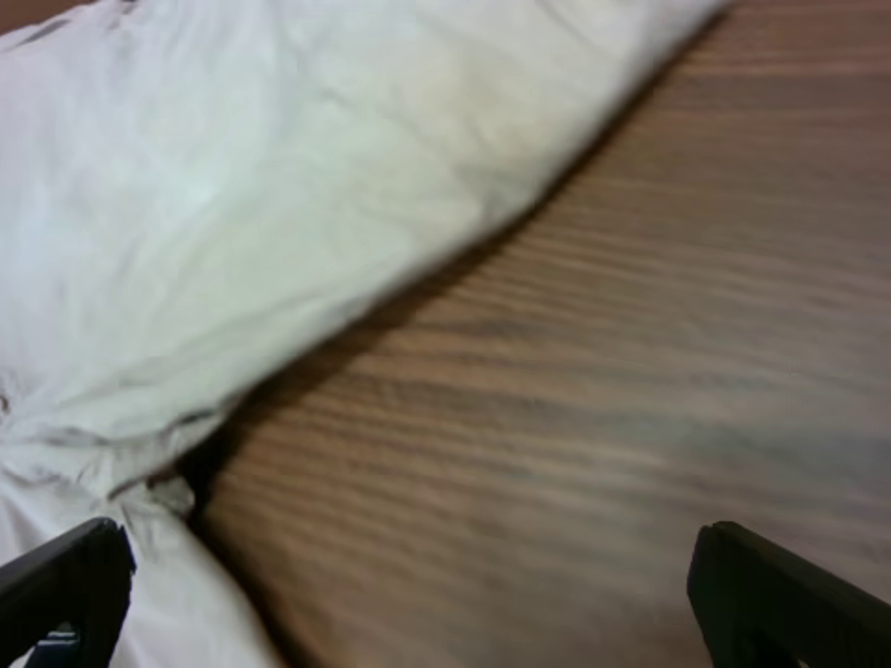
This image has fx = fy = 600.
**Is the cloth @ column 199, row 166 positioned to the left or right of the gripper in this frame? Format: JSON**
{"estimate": "left"}

